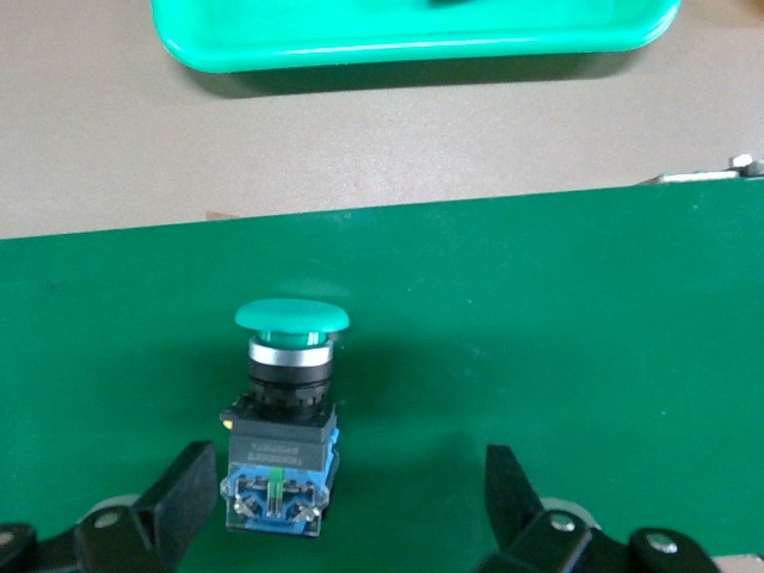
If a cursor that belongs on the green button @ (282, 449) sat on the conveyor @ (574, 321) instead, which way would it be off, left or right? right
If a caption for this image read 'the conveyor @ (574, 321) is on the left, the green button @ (282, 449) is on the right', would the caption contain an error? yes
